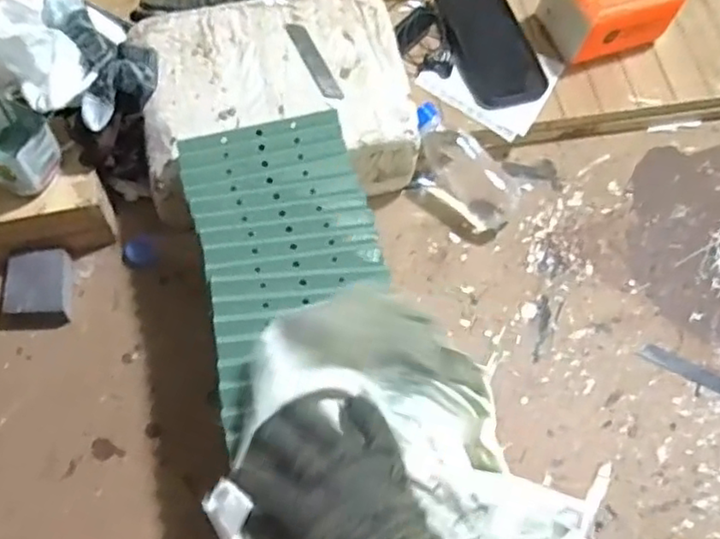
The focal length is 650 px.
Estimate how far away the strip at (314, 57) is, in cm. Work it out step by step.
Endpoints: (291, 22), (335, 99)
Real span ≈ 8.6 cm
Span in pixels = √((335 − 291)² + (99 − 22)²) = 89 px
Distance = focal length × real span / span in pixels = 650 × 8.6 / 89 = 62.8 cm
